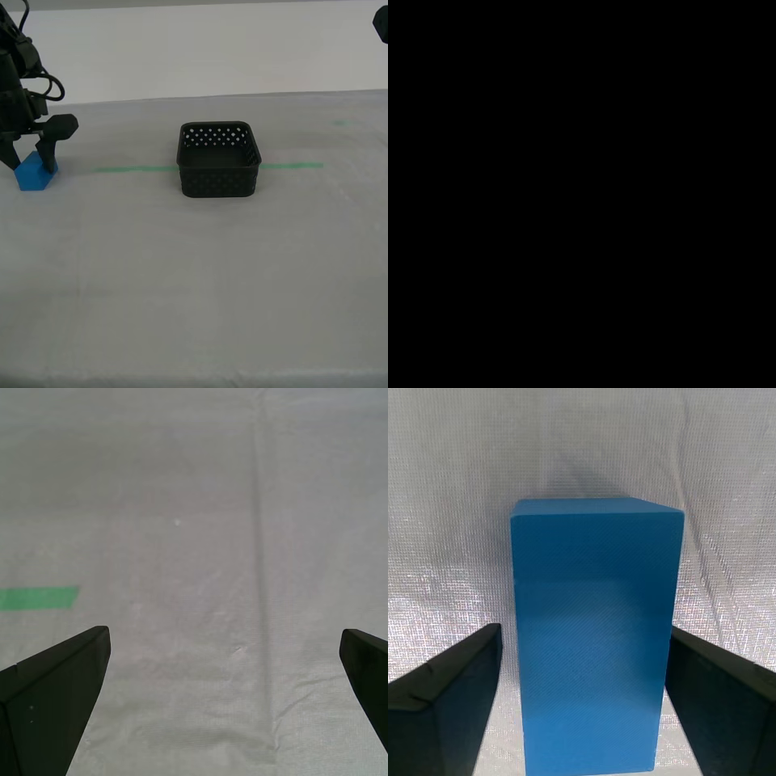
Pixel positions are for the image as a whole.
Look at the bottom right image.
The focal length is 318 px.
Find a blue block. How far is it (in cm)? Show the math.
Pixel: (594, 638)
Edges: (518, 638), (670, 635)
Size in the image = sqrt((670 - 518)**2 + (638 - 635)**2) = 152 px
Real size ~ 4.0 cm
Distance = focal length * real size / size in the image = 318 * 4.0 / 152 = 8.4 cm
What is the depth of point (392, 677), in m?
0.129
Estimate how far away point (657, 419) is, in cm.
10.1
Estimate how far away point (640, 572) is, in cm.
7.6
